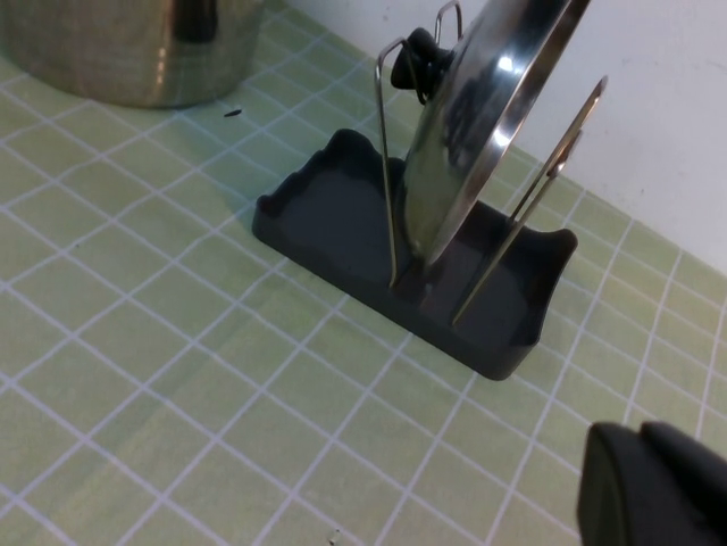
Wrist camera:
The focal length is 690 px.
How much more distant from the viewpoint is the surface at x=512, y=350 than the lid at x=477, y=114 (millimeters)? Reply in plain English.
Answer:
The offset in depth of the surface at x=512, y=350 relative to the lid at x=477, y=114 is 109 millimetres.
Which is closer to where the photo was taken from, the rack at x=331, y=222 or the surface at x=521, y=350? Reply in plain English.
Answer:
Comparing the rack at x=331, y=222 with the surface at x=521, y=350, the nearer to the camera is the surface at x=521, y=350.
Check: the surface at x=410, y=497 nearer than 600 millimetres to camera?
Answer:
Yes
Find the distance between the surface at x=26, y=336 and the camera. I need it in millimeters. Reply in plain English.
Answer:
The camera sees the surface at x=26, y=336 at a depth of 368 millimetres.
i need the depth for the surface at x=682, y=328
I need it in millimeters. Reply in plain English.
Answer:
The range from the camera to the surface at x=682, y=328 is 542 millimetres.
